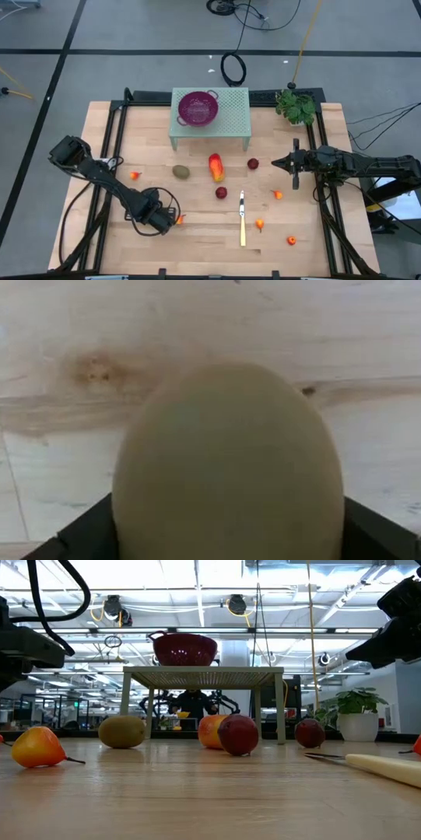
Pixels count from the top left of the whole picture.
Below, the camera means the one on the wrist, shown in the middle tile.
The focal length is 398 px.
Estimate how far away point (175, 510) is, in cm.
6.8
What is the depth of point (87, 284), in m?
0.10
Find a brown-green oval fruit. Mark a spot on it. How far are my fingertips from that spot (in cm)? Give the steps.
Where the fingertips would meet: pixel (224, 501), depth: about 11.0 cm
Brown-green oval fruit: pixel (224, 501), depth: about 6.7 cm
Forward = object depth - fingertip depth = 6.7 - 11.0 = -4.3 cm
Right of the fingertips: about -0.4 cm
Down from the fingertips: about -0.7 cm
Total distance = sqrt(forward^2 + right^2 + down^2) = sqrt((-4.3)^2 + (-0.4)^2 + (-0.7)^2) = 4.4 cm
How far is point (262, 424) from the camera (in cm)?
7.0
